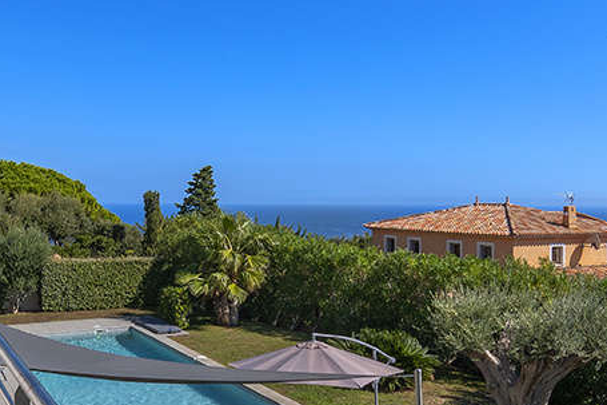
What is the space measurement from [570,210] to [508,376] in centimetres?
2458

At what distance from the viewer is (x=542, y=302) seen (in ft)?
38.0

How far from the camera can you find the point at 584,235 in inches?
1247

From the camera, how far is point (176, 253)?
23.0m

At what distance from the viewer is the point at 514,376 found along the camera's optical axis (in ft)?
32.2

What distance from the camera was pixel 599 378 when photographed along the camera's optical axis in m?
11.7

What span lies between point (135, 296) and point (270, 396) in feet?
38.9

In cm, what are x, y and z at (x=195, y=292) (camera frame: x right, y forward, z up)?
(-362, 2066, -299)

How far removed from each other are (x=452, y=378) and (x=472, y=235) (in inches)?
648

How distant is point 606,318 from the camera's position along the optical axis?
9.70 metres

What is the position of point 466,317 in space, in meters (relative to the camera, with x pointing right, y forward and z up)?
(2.40, 9.74, -1.75)

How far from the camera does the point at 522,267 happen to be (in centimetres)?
1402

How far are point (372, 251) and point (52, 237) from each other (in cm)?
2616

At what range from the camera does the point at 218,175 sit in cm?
6134

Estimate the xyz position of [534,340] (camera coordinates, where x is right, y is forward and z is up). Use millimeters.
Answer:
(3259, 9372, -1999)

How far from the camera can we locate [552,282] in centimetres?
1313

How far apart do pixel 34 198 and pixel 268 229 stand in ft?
72.4
